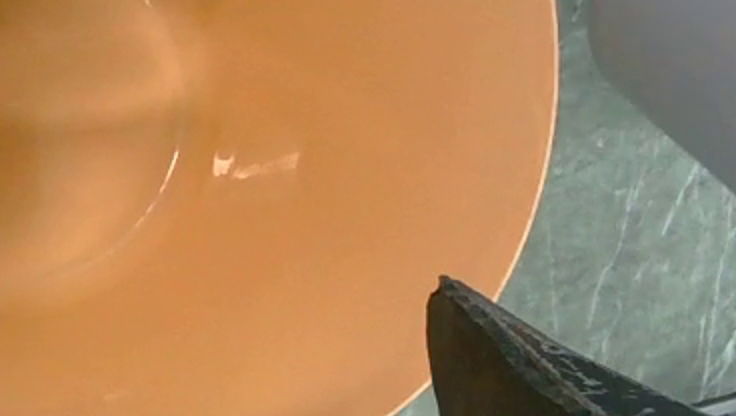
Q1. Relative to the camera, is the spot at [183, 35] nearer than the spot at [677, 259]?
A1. Yes.

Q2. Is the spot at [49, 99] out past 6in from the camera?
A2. Yes.

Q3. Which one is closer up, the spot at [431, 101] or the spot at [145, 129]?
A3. spot at [431, 101]

